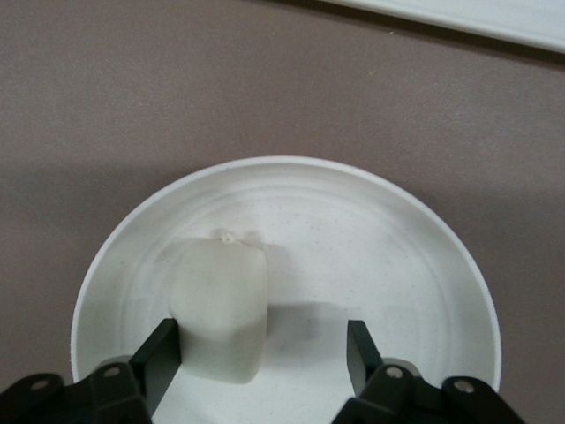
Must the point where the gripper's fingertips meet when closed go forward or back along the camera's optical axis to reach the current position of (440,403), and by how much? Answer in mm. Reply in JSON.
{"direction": "back", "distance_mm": 63}

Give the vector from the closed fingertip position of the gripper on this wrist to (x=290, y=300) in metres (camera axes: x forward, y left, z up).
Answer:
(0.009, -0.013, 0.019)

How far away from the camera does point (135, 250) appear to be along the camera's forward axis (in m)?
0.165

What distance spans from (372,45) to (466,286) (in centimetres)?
12.0

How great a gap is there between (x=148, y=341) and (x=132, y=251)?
0.050 m

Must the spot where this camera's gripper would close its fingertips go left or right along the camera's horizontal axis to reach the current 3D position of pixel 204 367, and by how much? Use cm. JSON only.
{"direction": "left", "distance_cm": 2.6}

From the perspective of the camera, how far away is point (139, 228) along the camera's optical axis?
6.33 inches

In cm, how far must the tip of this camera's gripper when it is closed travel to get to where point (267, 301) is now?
2.1

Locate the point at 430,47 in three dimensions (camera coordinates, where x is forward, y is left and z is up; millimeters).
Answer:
(153, -65, 76)

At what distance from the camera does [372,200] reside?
0.159 metres

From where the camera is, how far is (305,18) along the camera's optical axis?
152mm

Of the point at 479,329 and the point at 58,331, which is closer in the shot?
the point at 479,329

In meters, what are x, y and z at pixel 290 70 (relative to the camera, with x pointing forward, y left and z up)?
(0.156, -0.002, 0.067)

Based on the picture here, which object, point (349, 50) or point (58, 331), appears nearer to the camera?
point (349, 50)

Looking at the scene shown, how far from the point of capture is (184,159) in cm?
16.5

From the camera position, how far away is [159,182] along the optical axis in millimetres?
168

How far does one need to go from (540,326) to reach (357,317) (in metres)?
0.094

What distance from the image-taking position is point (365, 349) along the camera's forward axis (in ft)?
0.414

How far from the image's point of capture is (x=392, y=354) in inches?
6.91

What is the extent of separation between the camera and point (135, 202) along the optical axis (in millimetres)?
170

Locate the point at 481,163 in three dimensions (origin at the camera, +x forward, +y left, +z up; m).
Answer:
(0.161, -0.093, 0.025)

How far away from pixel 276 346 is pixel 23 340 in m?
0.139

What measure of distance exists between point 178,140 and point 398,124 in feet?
0.342

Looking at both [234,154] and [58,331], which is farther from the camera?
[58,331]

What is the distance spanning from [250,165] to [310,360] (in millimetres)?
105
